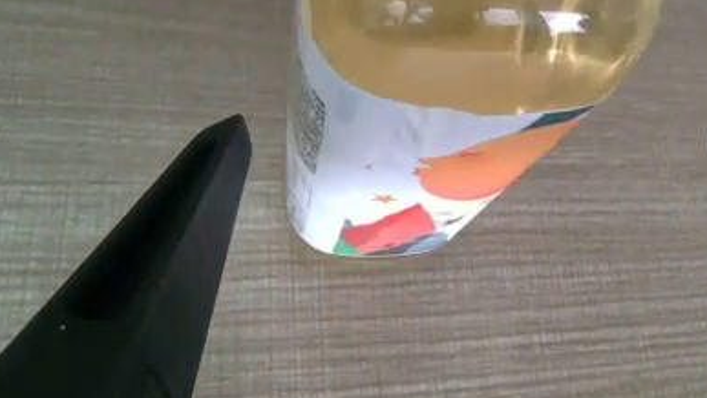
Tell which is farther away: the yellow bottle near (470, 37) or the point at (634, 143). the point at (634, 143)
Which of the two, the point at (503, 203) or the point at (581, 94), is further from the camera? the point at (503, 203)
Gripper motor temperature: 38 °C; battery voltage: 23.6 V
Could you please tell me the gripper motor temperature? 38 °C
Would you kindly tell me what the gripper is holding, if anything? It doesn't appear to hold anything.
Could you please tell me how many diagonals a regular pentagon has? A regular pentagon has five diagonals.
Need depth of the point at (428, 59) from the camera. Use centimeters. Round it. approx. 9 centimeters
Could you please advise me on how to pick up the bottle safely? Grip it gently but firmly around its sides and keep it upright as you lift.
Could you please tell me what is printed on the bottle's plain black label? The label is mostly white, with colourful pictures.
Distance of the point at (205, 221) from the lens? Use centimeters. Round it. approx. 10 centimeters
